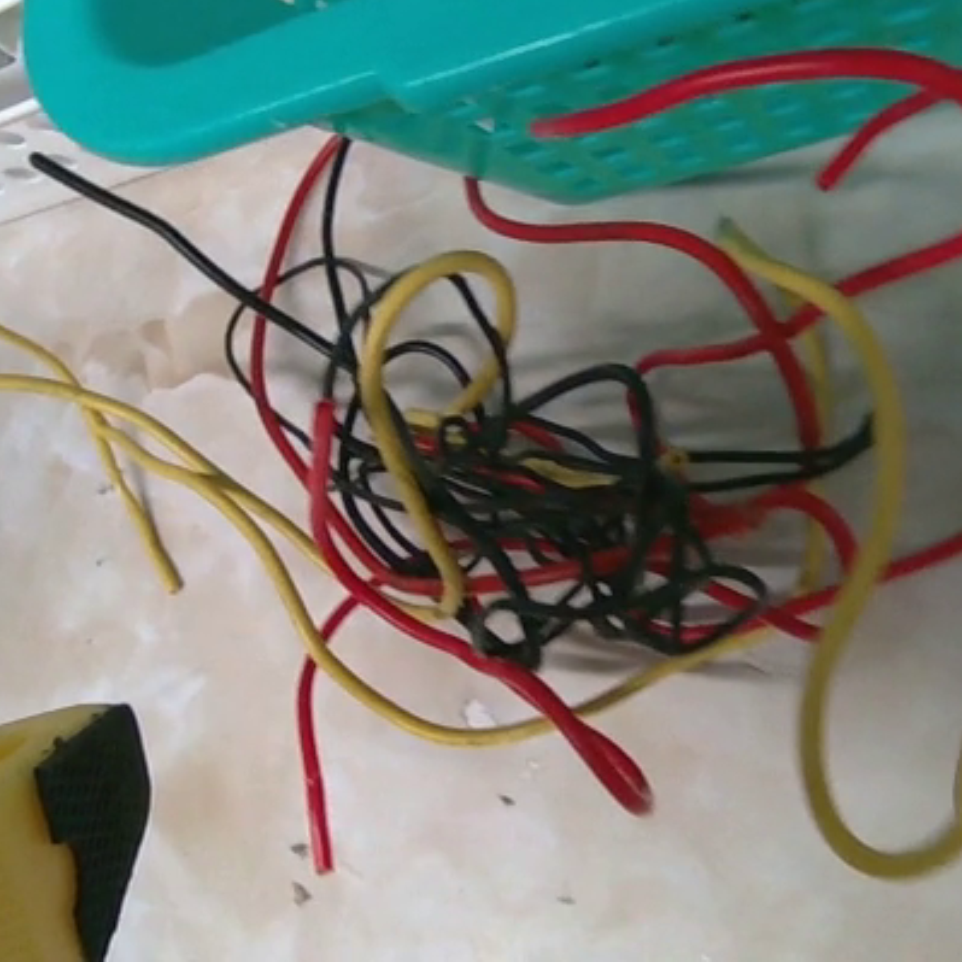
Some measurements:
Operator: Which way and how far, horizontally and vertically, to line the fingers up with the teal basket near (500, 22), in cm? Use a full sentence.
Robot: The planar move that aligns the end effector with the teal basket near (500, 22) is 0.5 centimetres to the left and 6.4 centimetres up.
Operator: What's the approach-axis offset to the teal basket near (500, 22) from the fingertips, in cm? Use a full sentence.
Robot: For the fingertips to be even with the teal basket near (500, 22), the arm must advance 3.6 centimetres.
